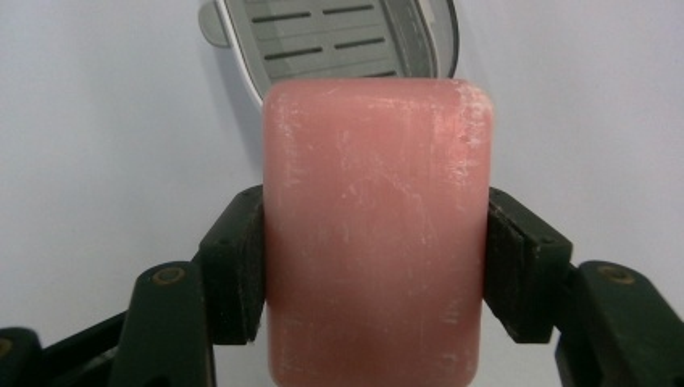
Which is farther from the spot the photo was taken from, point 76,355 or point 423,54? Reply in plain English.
My answer is point 423,54.
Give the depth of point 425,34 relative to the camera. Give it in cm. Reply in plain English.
The camera is 18.1 centimeters from point 425,34.
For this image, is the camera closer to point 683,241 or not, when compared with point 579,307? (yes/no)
No.
